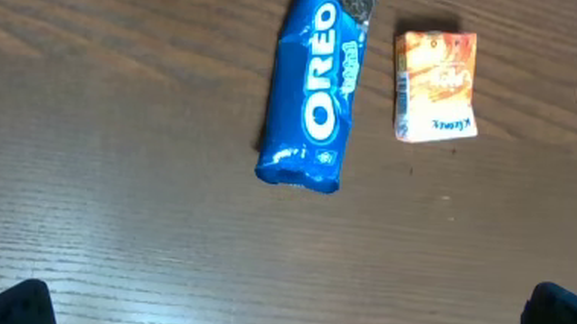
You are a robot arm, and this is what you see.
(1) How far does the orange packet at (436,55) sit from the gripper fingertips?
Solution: approx 0.27 m
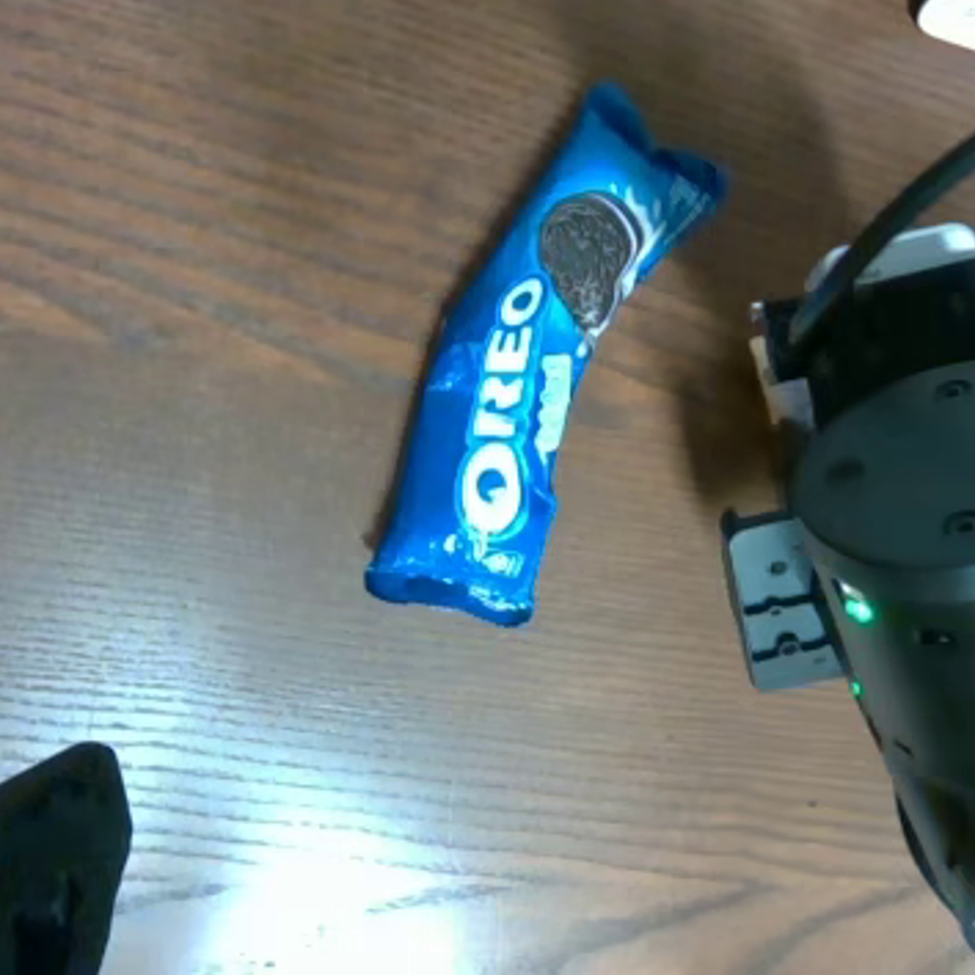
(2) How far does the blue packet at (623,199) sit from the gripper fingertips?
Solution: approx 0.24 m
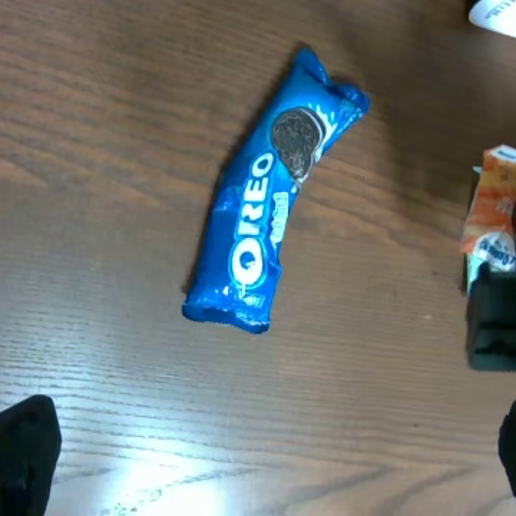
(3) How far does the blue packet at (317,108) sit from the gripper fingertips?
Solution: approx 0.25 m
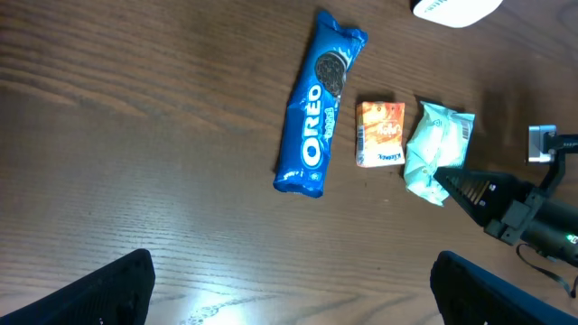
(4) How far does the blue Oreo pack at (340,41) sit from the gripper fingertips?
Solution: approx 0.27 m
